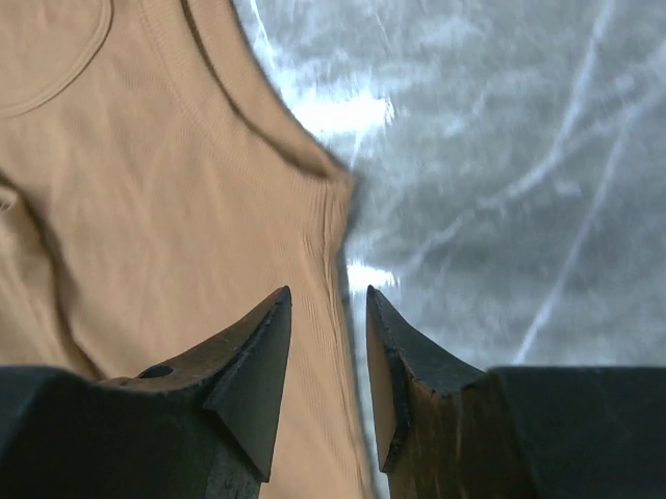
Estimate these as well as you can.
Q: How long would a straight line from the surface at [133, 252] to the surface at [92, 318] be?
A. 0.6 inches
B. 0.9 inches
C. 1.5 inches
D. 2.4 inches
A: D. 2.4 inches
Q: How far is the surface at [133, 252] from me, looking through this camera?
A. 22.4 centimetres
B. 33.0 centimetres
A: A. 22.4 centimetres
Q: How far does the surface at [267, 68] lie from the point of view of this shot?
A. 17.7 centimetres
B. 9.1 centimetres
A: A. 17.7 centimetres
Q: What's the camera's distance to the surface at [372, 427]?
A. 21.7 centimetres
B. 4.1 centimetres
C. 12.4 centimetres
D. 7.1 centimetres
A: A. 21.7 centimetres
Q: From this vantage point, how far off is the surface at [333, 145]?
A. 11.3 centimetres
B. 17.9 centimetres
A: B. 17.9 centimetres
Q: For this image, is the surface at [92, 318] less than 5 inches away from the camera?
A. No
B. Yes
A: A. No
